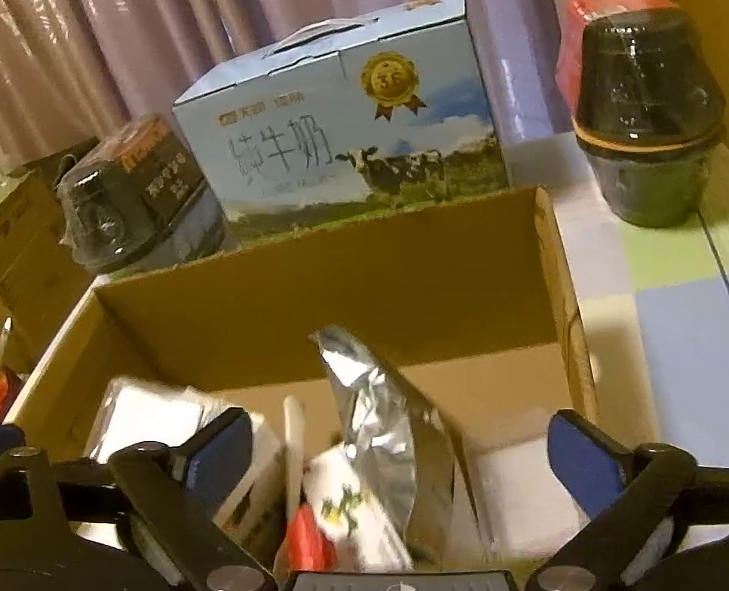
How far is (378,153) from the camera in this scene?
47.5 centimetres

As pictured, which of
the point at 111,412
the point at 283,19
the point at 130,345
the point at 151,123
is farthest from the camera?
the point at 283,19

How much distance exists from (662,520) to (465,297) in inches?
11.54

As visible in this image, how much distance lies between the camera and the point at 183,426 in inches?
10.67

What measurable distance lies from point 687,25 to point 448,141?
220 mm

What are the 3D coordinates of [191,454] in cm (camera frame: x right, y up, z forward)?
(-3.3, -3.1, 10.2)

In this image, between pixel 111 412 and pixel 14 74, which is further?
pixel 14 74

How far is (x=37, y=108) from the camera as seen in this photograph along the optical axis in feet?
5.360

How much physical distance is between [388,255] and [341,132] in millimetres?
171

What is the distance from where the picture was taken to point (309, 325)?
39.2 centimetres

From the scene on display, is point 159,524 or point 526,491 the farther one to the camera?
point 526,491

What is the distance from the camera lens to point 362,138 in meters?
0.467

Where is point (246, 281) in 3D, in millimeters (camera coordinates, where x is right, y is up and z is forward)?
(-80, 9, 373)

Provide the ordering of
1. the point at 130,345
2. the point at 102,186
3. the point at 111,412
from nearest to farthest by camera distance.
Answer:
the point at 111,412, the point at 130,345, the point at 102,186

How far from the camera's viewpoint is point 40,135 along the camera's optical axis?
1703mm

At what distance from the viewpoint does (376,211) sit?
51.4cm

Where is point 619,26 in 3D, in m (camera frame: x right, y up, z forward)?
(0.184, 0.197, 0.347)

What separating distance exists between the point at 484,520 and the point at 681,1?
55.1 centimetres

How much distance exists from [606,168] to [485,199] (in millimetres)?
167

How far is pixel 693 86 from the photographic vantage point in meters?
0.343

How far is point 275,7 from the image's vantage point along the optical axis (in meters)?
1.300

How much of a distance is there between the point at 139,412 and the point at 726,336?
1.212ft

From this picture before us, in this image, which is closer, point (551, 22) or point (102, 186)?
point (102, 186)
